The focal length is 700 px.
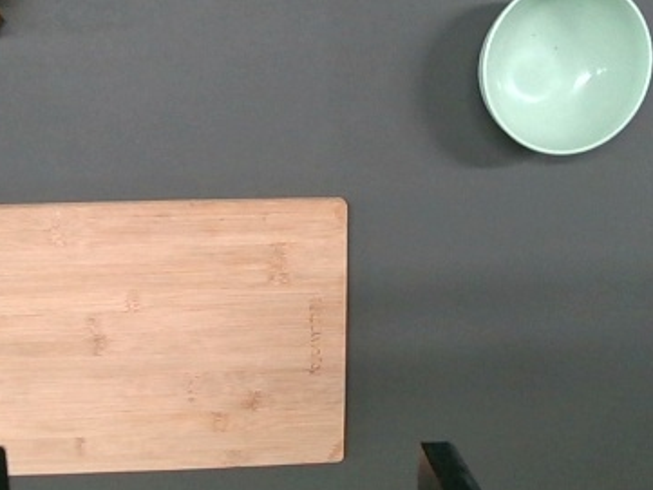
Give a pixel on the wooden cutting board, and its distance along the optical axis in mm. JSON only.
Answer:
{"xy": [149, 335], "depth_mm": 588}

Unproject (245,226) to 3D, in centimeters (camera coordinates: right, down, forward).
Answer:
(-6.8, -1.5, 57.8)

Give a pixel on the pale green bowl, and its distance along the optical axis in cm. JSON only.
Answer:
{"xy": [563, 65], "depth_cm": 59.2}

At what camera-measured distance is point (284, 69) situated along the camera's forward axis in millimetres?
567

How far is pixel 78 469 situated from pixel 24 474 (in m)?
0.048

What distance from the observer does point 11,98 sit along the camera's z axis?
0.538m

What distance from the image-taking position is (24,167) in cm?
55.1

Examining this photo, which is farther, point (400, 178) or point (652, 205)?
point (652, 205)

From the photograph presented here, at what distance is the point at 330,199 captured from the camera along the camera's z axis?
584 mm

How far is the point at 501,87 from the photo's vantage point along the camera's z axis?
58.6cm

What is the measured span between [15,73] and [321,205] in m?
0.269

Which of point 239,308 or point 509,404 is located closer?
point 239,308

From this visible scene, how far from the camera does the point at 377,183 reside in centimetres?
59.9

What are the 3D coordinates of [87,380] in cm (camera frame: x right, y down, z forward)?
(-20.6, 11.7, 59.0)

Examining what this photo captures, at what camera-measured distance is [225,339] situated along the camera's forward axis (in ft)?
1.964

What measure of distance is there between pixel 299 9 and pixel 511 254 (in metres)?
0.278

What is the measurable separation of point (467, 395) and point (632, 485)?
0.194m

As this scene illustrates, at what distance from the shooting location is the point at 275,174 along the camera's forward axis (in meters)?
0.584
